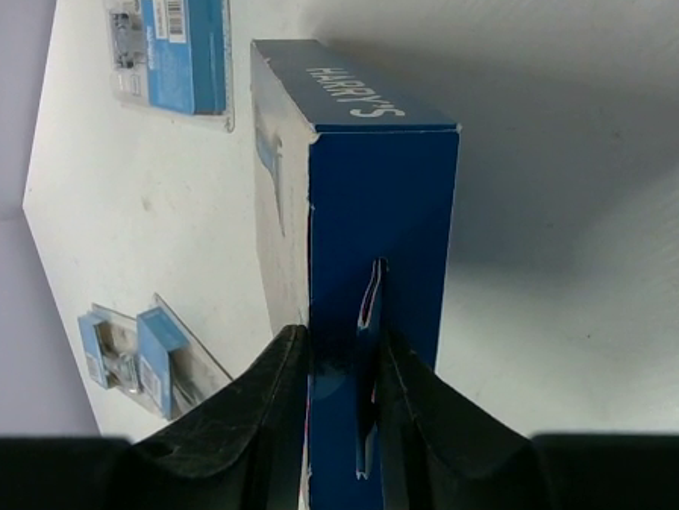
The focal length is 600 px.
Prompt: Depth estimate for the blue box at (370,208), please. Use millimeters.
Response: 129 mm.

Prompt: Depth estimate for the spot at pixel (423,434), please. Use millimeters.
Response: 78 mm.

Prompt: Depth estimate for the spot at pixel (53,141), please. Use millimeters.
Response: 729 mm.

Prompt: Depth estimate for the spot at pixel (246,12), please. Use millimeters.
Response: 343 mm.

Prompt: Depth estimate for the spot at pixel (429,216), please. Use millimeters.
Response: 133 mm.

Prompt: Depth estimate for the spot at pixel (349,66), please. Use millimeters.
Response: 215 mm.

